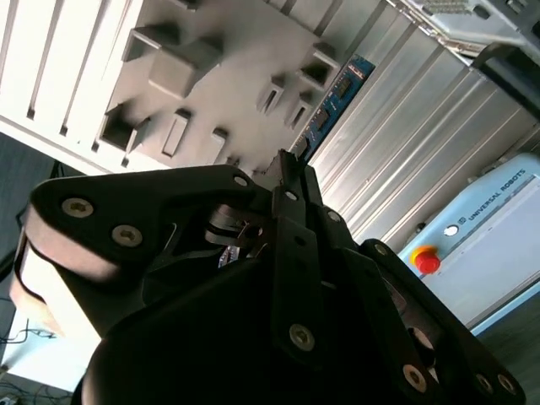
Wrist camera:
the point at <509, 121> vs the point at <420, 341>, which is further away
Answer:
the point at <509, 121>
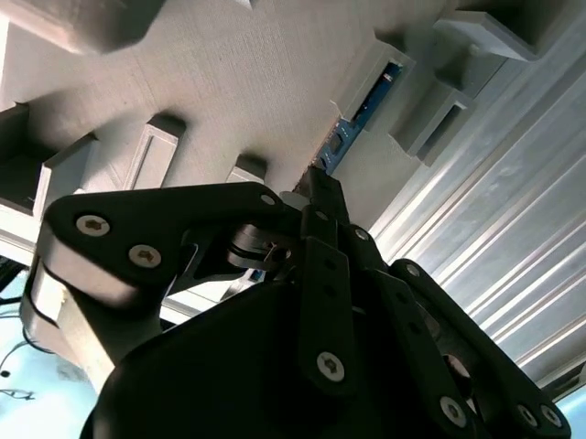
the point at <527, 26> vs the point at <480, 248>, which is further away
Answer:
the point at <480, 248>
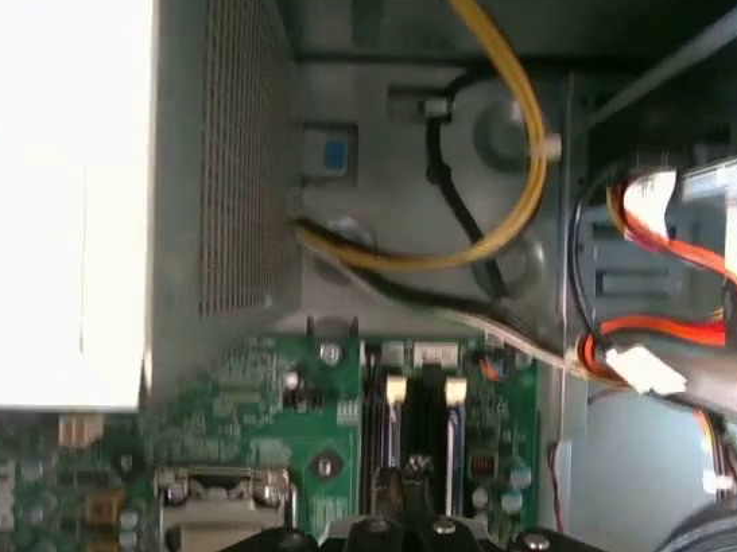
the point at <35, 374> vs the point at <210, 357>, which is further away
Answer:
the point at <210, 357>
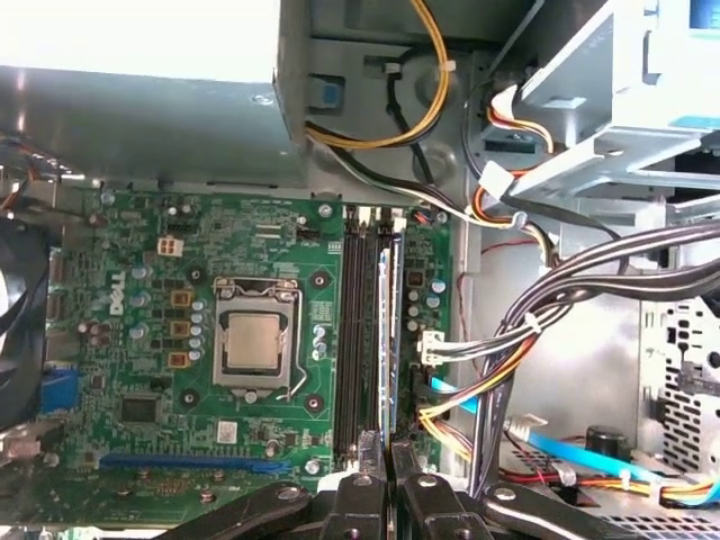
the point at <96, 17> vs the point at <309, 77>, which is further away
Answer:
the point at <309, 77>
